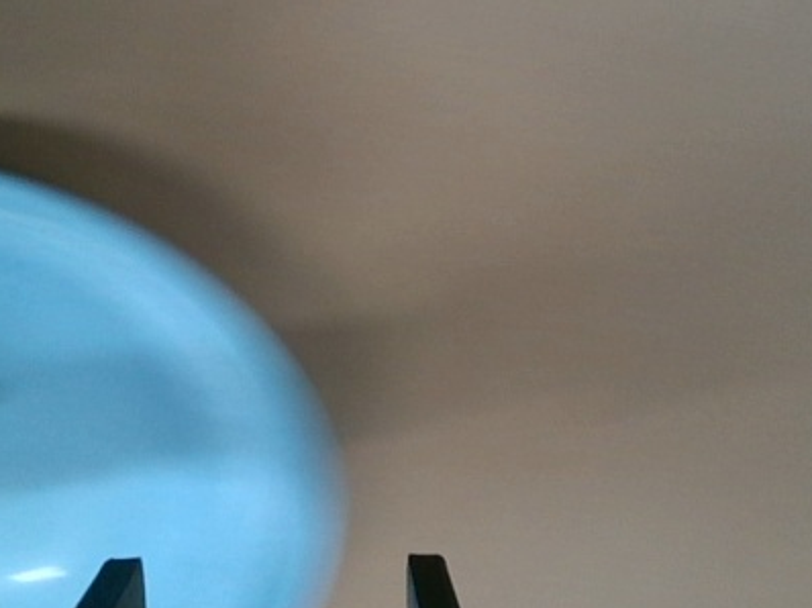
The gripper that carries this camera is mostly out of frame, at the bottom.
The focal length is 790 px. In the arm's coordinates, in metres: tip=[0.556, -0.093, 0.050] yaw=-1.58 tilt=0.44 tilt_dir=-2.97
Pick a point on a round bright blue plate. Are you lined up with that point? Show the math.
Round bright blue plate: pixel (76, 392)
Where the gripper would land: (269, 444)
Gap right in the picture ≈ -0.047 m
Gap up in the picture ≈ 0.018 m
Picture right, in the arm's axes = (cos(yaw), sin(yaw)) = (cos(-1.58), sin(-1.58)) = (-0.009, -1.000)
Picture up, in the arm's axes = (-sin(yaw), cos(yaw)) = (1.000, -0.009)
Move = gap right × picture right + gap up × picture up = -0.047 × (-0.009, -1.000) + 0.018 × (1.000, -0.009) = (0.018, 0.047) m
Goal = tip + move = (0.556, -0.093) + (0.018, 0.047) = (0.574, -0.046) m
Length of the move = √(0.018² + 0.047²) = 0.050 m
Lined up (within 0.02 m)? 0.050 ≥ 0.02, so no
